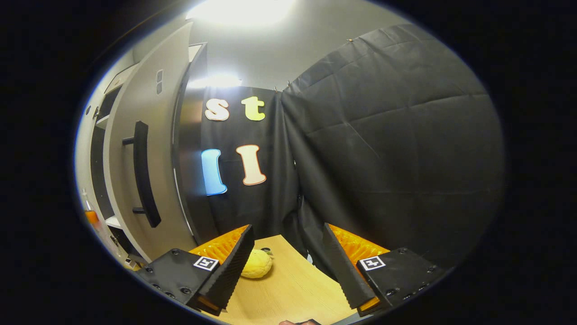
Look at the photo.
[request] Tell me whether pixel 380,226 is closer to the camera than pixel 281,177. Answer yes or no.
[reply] yes
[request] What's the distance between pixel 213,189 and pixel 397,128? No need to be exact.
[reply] 0.95 m
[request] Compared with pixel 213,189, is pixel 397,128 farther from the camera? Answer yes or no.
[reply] no
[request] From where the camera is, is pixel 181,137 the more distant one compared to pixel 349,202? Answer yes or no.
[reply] no
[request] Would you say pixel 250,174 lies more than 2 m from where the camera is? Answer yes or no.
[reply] no
